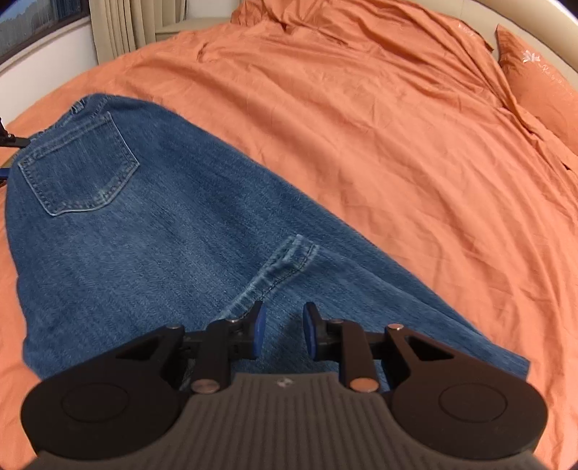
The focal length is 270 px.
How far does the camera sit from the orange bedspread @ <397, 119> (millimetres)? Number only. 354
Say the depth of the point at <382, 149>. In millimetres, please. Number only. 301
What's farther from the viewpoint: the point at <219, 214> or the point at <256, 38>? point at <256, 38>
distance from camera to the point at <288, 119> (millimetres)? Number only. 305
Looking at this photo, is the point at <375, 195> or the point at <201, 372> farther from where the picture was taken? point at <375, 195>
